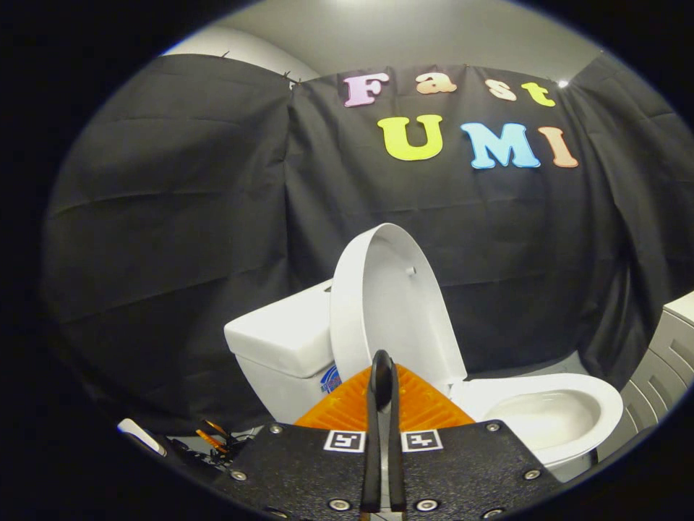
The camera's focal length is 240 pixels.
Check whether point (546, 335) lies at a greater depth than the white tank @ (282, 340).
Yes.
